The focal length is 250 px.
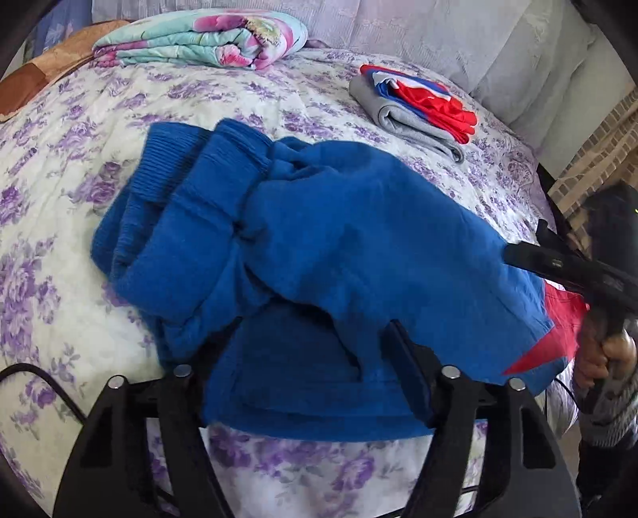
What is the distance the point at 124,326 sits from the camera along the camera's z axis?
0.244 feet

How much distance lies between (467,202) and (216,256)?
0.335 metres

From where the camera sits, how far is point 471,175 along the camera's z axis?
0.405m

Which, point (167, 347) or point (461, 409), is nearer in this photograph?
point (461, 409)

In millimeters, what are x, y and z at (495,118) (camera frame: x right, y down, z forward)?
(662, -532, 606)

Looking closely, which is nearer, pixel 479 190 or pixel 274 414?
pixel 274 414

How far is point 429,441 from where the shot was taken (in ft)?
0.316

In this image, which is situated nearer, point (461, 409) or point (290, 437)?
point (461, 409)

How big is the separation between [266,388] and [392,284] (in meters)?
0.076

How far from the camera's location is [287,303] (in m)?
0.108

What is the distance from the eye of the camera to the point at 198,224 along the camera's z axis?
84mm

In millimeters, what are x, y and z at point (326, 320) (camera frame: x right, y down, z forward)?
(5, 26, 109)

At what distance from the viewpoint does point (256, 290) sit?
0.100 m

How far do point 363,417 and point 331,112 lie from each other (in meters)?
0.355

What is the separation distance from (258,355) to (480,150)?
77.7 cm

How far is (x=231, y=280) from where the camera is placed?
0.094 metres

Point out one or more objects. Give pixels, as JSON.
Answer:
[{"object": "brick wall", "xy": [606, 151]}]

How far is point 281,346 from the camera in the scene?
0.098 meters
